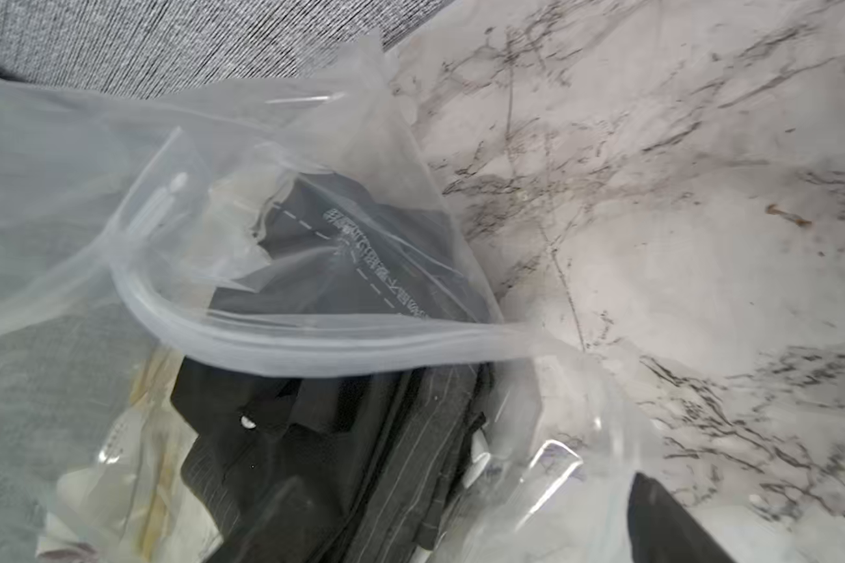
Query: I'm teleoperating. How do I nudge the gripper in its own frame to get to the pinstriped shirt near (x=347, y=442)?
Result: 6.9 cm left, then 10.6 cm down, then 11.2 cm forward
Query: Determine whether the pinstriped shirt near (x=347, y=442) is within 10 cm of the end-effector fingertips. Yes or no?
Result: no
